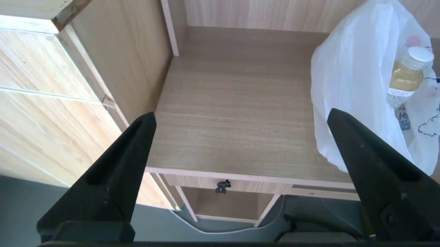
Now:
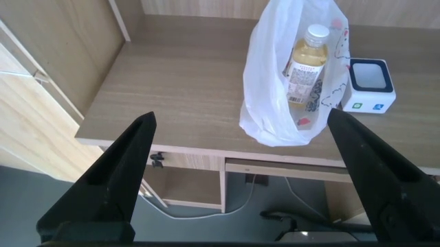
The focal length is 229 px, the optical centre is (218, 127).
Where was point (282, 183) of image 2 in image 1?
hidden
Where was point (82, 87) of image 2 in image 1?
[138, 108]
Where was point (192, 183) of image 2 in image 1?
[225, 197]
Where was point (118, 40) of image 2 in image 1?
[166, 55]
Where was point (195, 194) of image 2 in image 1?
[229, 209]
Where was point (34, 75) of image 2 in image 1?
[103, 101]
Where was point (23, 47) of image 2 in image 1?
[97, 73]
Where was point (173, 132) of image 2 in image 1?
[246, 160]
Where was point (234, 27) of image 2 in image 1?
[284, 39]
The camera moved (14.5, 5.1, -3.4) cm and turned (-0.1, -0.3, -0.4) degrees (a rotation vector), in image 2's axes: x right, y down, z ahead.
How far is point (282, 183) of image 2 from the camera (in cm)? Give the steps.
In image 1: hidden, so can't triangulate
Depth ≈ 110.9 cm
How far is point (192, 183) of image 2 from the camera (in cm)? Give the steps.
In image 1: (225, 197)
Lens distortion: small
With the camera's turn undone = (225, 197) rotated by (0.1, 0.3, 0.4) degrees = (226, 197)
Disparity in x = 226 - 192 = 34 px
Pixels from centre = 226 - 218 = 8 px
Depth = (focal length * move right - pixels from centre * move ahead) / disparity = (229 * 14.5 - 8 * (-3.4)) / 34 = (3320.5 - (-27.2)) / 34 = 3347.7 / 34 = 98.5 cm
